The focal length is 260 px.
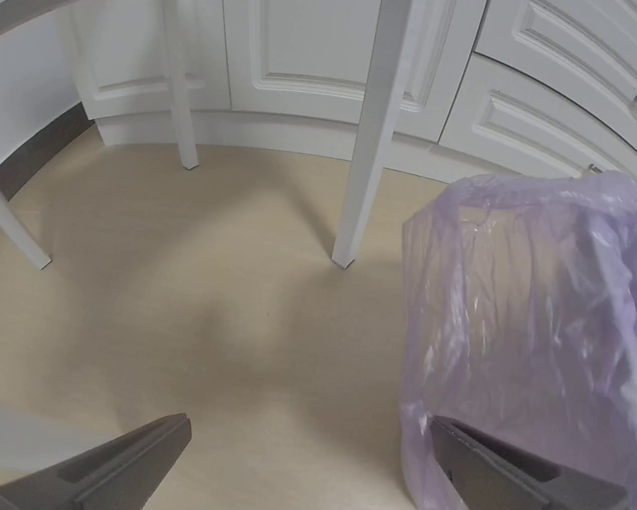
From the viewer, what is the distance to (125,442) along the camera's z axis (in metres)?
0.052

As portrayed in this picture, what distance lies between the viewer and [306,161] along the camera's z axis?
0.529 m

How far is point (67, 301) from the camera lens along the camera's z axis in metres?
0.269

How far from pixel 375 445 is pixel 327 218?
320 mm

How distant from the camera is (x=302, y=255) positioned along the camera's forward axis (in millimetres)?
360

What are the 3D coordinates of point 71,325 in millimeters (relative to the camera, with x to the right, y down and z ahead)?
(-326, 82, 249)

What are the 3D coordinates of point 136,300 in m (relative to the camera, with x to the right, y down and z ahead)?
(-0.235, 0.052, 0.287)

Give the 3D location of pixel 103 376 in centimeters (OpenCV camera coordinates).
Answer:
(-24.5, 13.0, 21.8)

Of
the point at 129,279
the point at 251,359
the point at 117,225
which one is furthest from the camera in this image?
the point at 117,225

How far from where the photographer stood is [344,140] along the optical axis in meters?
0.511

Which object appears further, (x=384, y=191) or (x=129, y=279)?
(x=384, y=191)

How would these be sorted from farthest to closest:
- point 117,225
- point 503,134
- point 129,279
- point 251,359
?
point 503,134
point 117,225
point 129,279
point 251,359

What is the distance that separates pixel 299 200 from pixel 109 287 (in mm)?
321

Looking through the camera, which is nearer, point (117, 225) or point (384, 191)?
point (117, 225)

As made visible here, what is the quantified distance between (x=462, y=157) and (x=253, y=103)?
419mm

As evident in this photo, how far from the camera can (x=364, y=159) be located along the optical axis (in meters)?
0.240

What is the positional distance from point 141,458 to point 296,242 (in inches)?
13.08

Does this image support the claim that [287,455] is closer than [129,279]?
Yes

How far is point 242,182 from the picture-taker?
463mm

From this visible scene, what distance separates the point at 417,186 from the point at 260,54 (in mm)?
381

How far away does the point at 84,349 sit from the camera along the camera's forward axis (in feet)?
0.765

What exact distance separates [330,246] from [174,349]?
0.245m

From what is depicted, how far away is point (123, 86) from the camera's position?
43.0cm
